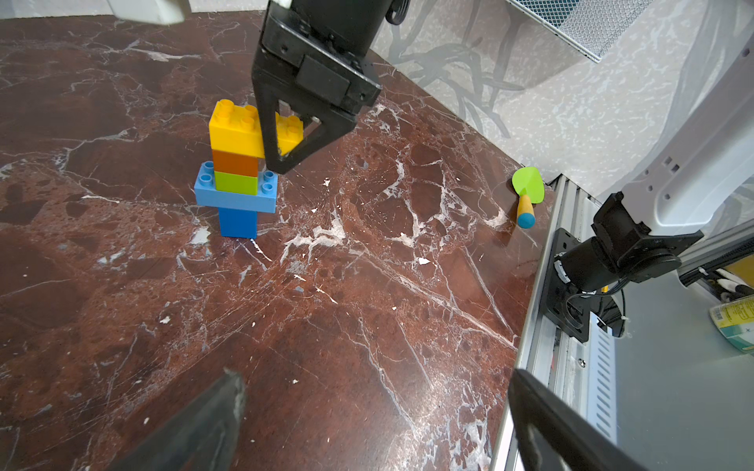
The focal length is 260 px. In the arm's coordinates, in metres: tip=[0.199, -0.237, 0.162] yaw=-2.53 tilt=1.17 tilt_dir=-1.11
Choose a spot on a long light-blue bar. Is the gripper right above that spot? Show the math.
Long light-blue bar: pixel (235, 201)
Going straight down, the gripper lands at: (311, 424)
Gap right in the image: about -0.098 m
Gap up in the image: about 0.144 m
Image right, in the arm's axes = (cos(yaw), sin(yaw)) = (cos(-2.53), sin(-2.53)) = (-0.819, -0.574)
Image up, in the arm's axes = (-sin(yaw), cos(yaw)) = (0.574, -0.819)
Move = gap right * image right + gap up * image up = -0.098 * (-0.819, -0.574) + 0.144 * (0.574, -0.819) = (0.163, -0.062) m
Goal = tip + move = (0.199, -0.237) + (0.163, -0.062) = (0.362, -0.299) m
Length of the move = sqrt(0.163^2 + (-0.062)^2) = 0.174 m
Lined up (within 0.02 m)? 0.174 >= 0.02, so no
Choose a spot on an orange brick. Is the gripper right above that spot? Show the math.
Orange brick: pixel (235, 163)
Going straight down, the gripper lands at: (311, 424)
Gap right in the image: about -0.096 m
Gap up in the image: about 0.147 m
Image right, in the arm's axes = (cos(yaw), sin(yaw)) = (cos(-2.53), sin(-2.53)) = (-0.819, -0.574)
Image up, in the arm's axes = (-sin(yaw), cos(yaw)) = (0.574, -0.819)
Move = gap right * image right + gap up * image up = -0.096 * (-0.819, -0.574) + 0.147 * (0.574, -0.819) = (0.163, -0.065) m
Goal = tip + move = (0.199, -0.237) + (0.163, -0.065) = (0.362, -0.302) m
Length of the move = sqrt(0.163^2 + (-0.065)^2) = 0.175 m
Lined up (within 0.02 m)? 0.175 >= 0.02, so no
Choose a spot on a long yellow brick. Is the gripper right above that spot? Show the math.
Long yellow brick: pixel (235, 131)
Going straight down, the gripper lands at: (311, 424)
Gap right in the image: about -0.096 m
Gap up in the image: about 0.149 m
Image right, in the arm's axes = (cos(yaw), sin(yaw)) = (cos(-2.53), sin(-2.53)) = (-0.819, -0.574)
Image up, in the arm's axes = (-sin(yaw), cos(yaw)) = (0.574, -0.819)
Move = gap right * image right + gap up * image up = -0.096 * (-0.819, -0.574) + 0.149 * (0.574, -0.819) = (0.164, -0.067) m
Goal = tip + move = (0.199, -0.237) + (0.164, -0.067) = (0.363, -0.304) m
Length of the move = sqrt(0.164^2 + (-0.067)^2) = 0.177 m
Lined up (within 0.02 m)? 0.177 >= 0.02, so no
